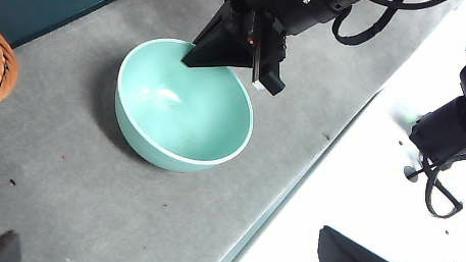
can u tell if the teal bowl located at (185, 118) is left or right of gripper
Right.

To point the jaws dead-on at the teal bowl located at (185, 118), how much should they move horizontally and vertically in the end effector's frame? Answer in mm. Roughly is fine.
12 millimetres to the right, then 70 millimetres down.

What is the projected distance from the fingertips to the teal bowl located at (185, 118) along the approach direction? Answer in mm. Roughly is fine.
301 millimetres.

